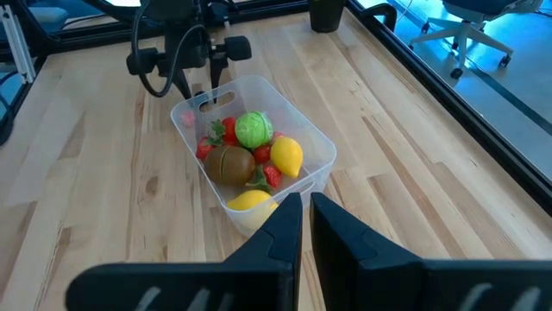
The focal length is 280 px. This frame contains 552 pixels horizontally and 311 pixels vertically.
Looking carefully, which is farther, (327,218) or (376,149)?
(376,149)

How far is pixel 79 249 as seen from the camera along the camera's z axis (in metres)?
0.337

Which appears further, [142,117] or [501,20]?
[501,20]

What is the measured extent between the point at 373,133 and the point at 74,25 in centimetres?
76.8

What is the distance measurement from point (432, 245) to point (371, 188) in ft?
0.317

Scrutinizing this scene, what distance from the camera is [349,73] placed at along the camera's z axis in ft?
1.771

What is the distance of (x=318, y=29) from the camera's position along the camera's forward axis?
0.644 metres

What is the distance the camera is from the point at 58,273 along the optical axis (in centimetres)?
32.0

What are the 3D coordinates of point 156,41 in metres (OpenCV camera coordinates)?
(-0.293, -0.265, 0.653)

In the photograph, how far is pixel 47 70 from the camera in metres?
0.595

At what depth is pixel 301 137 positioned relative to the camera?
0.375 metres

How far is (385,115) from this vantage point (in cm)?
46.2

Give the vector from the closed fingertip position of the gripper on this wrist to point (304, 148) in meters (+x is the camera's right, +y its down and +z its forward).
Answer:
(0.021, -0.028, 0.267)

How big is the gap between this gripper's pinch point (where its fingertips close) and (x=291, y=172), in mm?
221

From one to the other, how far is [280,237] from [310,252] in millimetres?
275

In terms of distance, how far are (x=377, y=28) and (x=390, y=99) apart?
233 millimetres

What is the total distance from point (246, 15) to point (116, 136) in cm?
43.3

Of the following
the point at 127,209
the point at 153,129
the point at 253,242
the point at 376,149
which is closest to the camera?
the point at 253,242

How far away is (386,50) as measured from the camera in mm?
586

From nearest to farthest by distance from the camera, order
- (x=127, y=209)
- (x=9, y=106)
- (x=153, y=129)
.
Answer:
(x=127, y=209) < (x=153, y=129) < (x=9, y=106)

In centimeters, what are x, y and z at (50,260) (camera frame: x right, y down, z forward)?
(-27.4, 12.5, 33.0)

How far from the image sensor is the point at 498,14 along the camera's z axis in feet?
5.549

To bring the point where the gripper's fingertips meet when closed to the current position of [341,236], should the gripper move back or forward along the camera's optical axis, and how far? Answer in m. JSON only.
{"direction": "back", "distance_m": 0.039}

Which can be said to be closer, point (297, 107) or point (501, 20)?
point (297, 107)

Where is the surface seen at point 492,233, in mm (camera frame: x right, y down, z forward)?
(250, 93, 329)

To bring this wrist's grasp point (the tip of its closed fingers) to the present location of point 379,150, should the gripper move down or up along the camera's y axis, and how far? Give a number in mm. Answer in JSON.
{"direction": "up", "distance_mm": 25}

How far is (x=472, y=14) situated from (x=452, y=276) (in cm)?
229.2
